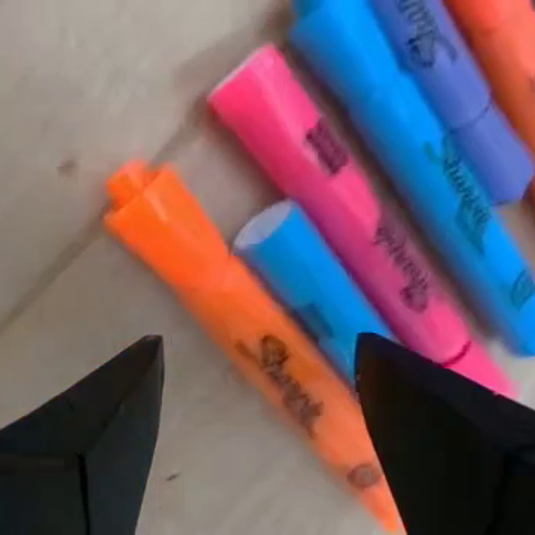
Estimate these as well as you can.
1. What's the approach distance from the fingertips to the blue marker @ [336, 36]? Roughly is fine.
About 2 cm.
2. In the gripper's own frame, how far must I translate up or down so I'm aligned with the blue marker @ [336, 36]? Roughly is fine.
7 cm up.
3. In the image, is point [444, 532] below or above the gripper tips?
Below.
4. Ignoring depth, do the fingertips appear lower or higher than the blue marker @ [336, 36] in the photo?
Lower.
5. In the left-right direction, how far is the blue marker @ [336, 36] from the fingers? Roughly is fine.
2 cm to the right.
